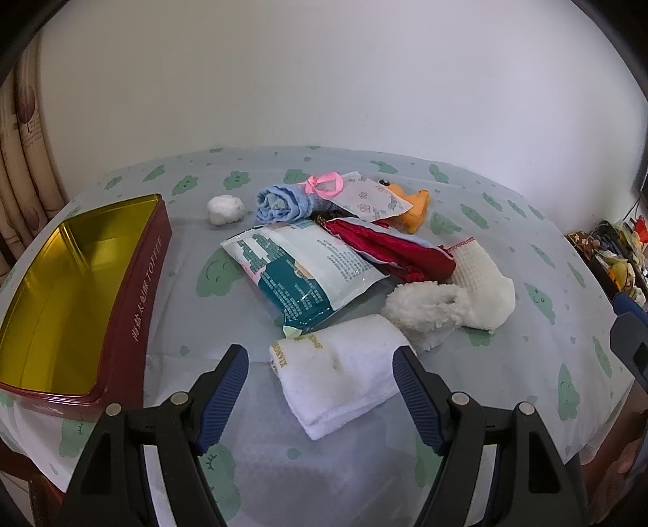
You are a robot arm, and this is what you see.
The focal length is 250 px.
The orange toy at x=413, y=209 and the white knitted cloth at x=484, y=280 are 12 centimeters apart.
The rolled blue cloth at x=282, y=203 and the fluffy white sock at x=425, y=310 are 17 centimeters apart.
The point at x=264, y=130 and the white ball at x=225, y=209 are 31 centimeters apart.
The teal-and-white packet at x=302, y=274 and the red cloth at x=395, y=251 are 8 centimeters apart.
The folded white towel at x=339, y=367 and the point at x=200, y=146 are 56 centimeters apart.
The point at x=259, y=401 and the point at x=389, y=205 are 23 centimeters apart.
